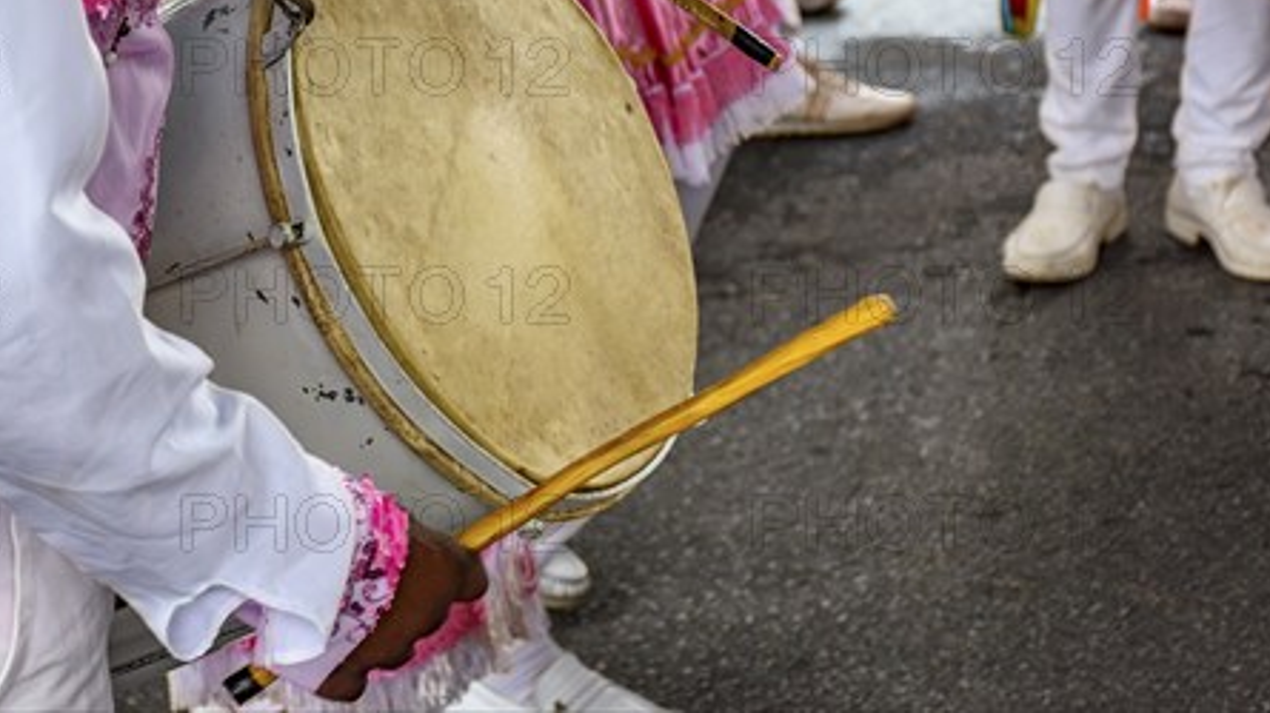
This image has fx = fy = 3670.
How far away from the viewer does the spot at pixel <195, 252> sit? Approximately 2.06 m.
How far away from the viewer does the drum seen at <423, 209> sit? Approximately 2.13 m.
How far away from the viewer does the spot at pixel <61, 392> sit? Approximately 1.82 m.
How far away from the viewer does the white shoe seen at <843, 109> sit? Approximately 4.38 m.
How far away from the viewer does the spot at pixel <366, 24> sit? Approximately 2.16 m.
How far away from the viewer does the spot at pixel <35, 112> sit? Approximately 1.79 m.
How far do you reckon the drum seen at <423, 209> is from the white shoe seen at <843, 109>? Around 2.30 m, point to point.
